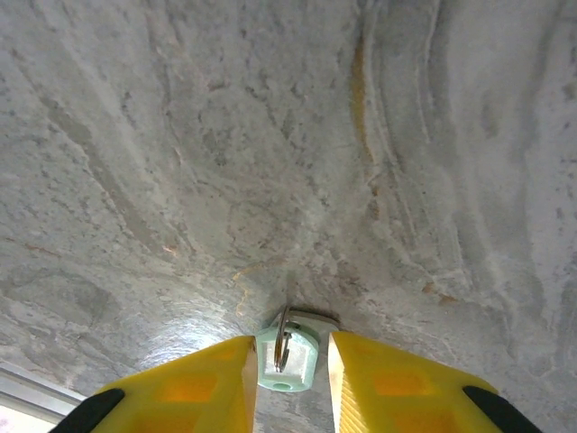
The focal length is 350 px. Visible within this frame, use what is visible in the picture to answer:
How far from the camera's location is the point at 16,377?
0.160 metres

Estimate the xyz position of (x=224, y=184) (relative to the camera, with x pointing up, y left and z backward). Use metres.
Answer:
(0.007, 0.014, -0.076)

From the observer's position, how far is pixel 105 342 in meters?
0.129

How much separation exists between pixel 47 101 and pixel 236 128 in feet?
0.120

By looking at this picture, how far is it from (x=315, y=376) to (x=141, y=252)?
81mm

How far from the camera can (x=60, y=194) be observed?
0.269 ft

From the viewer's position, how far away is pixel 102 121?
0.068 metres

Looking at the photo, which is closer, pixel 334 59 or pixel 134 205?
pixel 334 59

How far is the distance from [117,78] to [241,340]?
6.3 centimetres

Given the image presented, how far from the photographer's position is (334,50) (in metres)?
0.056

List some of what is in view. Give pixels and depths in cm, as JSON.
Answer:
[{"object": "pale green key", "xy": [299, 368], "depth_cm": 12.6}, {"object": "marble table", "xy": [270, 135], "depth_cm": 6.8}]

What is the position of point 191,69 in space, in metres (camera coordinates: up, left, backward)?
(0.025, 0.017, -0.060)

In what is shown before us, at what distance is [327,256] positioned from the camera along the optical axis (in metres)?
0.088

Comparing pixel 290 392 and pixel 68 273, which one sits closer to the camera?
pixel 68 273

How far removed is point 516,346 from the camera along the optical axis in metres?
0.108

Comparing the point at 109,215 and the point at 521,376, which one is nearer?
the point at 109,215

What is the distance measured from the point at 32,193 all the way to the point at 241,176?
0.169 feet

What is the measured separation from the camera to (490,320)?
0.100m
